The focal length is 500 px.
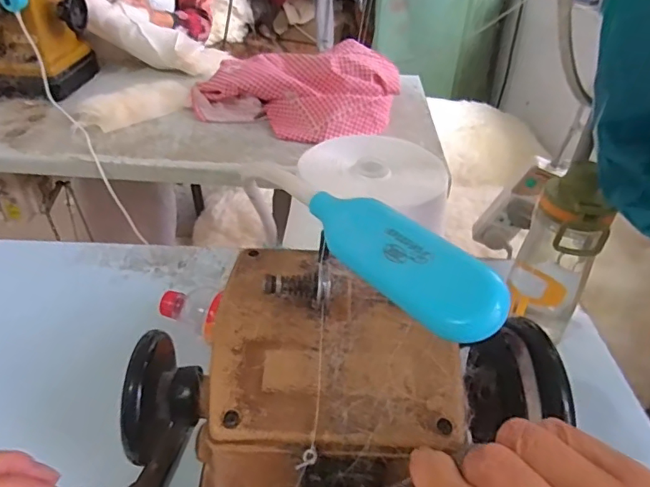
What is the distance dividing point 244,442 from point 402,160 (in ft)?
1.284

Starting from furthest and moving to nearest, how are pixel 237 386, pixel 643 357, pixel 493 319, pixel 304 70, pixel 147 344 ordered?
pixel 643 357 > pixel 304 70 > pixel 147 344 > pixel 237 386 > pixel 493 319

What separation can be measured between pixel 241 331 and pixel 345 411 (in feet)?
0.235

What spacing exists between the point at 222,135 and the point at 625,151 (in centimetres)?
72.2

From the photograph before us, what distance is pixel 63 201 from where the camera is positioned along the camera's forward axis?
1083 millimetres

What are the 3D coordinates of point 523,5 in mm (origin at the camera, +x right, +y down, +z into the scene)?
(778, -933, 1967)

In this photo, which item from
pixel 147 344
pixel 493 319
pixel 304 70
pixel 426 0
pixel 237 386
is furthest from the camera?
pixel 426 0

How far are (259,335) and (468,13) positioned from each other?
2.223m

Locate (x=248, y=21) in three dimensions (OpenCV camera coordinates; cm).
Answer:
(-41.1, -119.3, 261.6)

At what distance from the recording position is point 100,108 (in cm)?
94.0

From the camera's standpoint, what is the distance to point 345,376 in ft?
0.881

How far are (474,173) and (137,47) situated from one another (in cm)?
108.2

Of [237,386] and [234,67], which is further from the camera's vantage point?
[234,67]

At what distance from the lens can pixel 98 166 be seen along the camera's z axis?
0.850 metres

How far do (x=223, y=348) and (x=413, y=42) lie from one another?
2211 mm

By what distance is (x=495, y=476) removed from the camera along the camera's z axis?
7.16 inches

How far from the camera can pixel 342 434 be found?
0.251 meters

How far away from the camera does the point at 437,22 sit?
214.8 centimetres

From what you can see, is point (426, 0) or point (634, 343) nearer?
point (634, 343)

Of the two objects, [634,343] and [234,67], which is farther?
[634,343]

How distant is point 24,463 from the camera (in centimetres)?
26.3

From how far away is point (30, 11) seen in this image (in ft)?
3.166

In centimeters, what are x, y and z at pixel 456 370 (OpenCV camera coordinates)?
(7.0, 6.8, 27.5)
